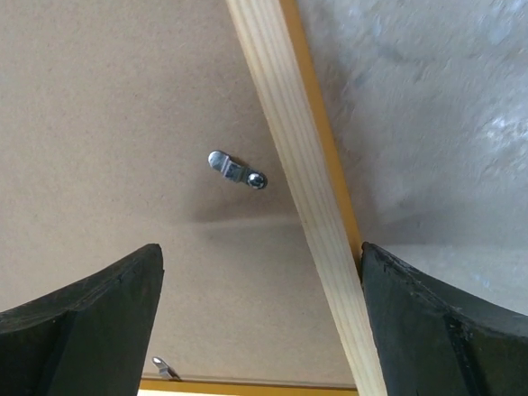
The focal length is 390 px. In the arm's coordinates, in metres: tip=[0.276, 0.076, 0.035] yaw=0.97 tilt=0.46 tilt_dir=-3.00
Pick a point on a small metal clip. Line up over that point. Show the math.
Small metal clip: at (234, 170)
Where the gripper would land: (272, 232)
Error right in the picture ≈ -0.014 m
Error up in the picture ≈ 0.028 m
Picture right, in the arm's axes = (cos(yaw), sin(yaw)) = (cos(0.97), sin(0.97)) = (0.565, 0.825)
Picture up, in the arm's axes = (-sin(yaw), cos(yaw)) = (-0.825, 0.565)
Move = error right × picture right + error up × picture up = -0.014 × (0.565, 0.825) + 0.028 × (-0.825, 0.565) = (-0.031, 0.004) m
Target = tip + move = (0.276, 0.076) + (-0.031, 0.004) = (0.245, 0.080) m
Length of the move = √((-0.031)² + 0.004²) = 0.031 m
Lined up to begin with (within 0.02 m)? 0.031 ≥ 0.02, so no
